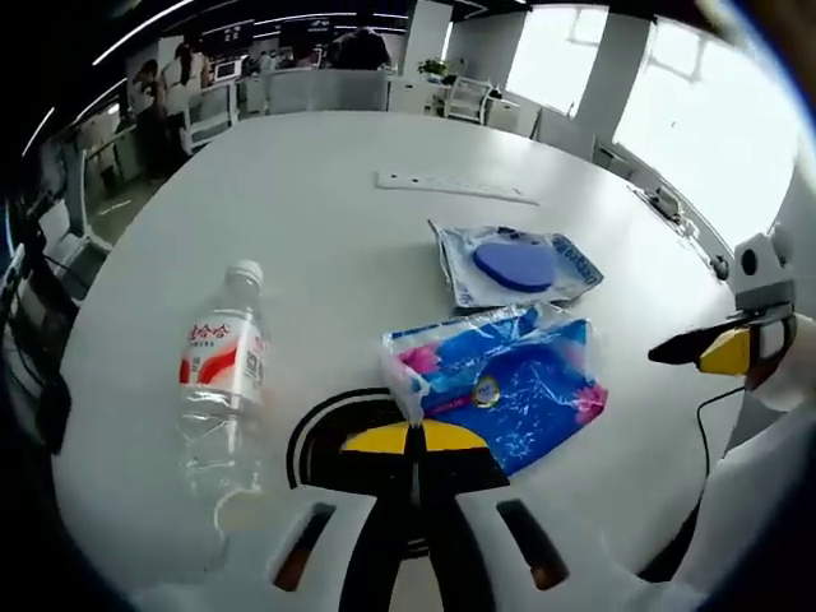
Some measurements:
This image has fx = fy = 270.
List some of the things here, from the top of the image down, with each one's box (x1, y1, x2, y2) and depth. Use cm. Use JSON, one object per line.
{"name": "white chair", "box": [444, 76, 492, 125], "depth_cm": 240.1}
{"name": "white chair", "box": [536, 108, 595, 162], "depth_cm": 106.8}
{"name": "white power strip", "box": [376, 172, 538, 205], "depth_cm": 37.7}
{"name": "wet wipes pack", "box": [428, 222, 603, 309], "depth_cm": 27.2}
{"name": "clear plastic bottle", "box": [177, 260, 268, 505], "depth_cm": 11.4}

